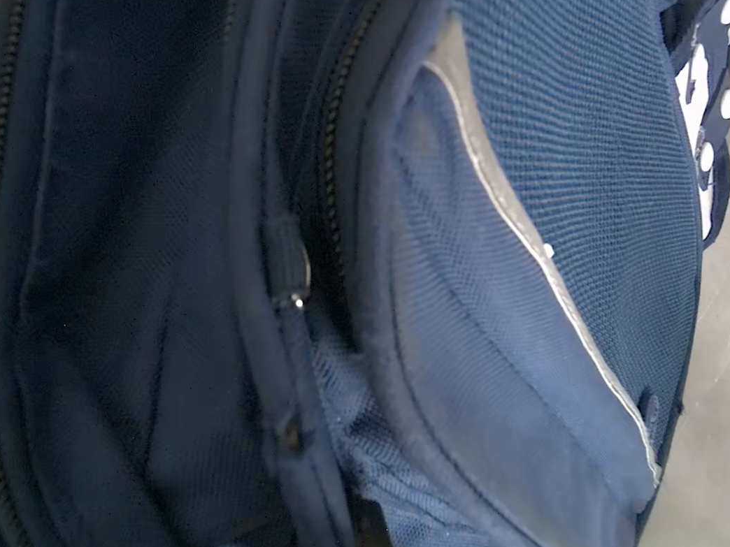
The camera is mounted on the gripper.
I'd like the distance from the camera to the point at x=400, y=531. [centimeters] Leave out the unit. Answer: 10.9
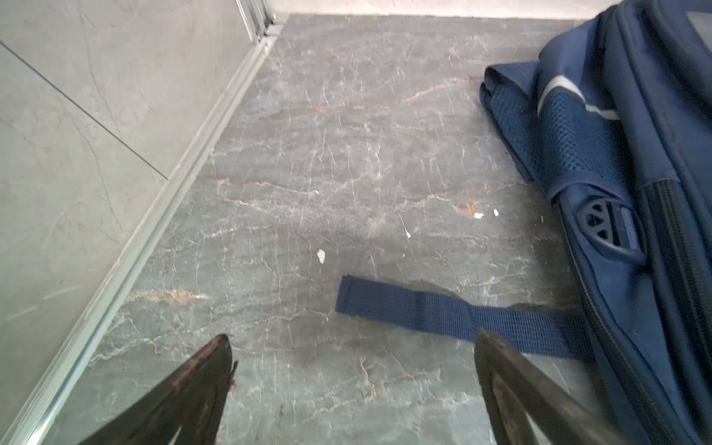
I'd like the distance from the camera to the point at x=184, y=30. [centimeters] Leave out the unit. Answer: 30.2
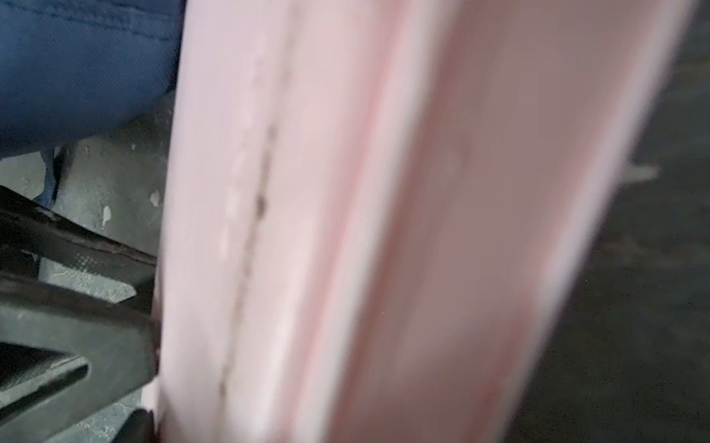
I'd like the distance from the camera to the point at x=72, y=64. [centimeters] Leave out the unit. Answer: 8.7
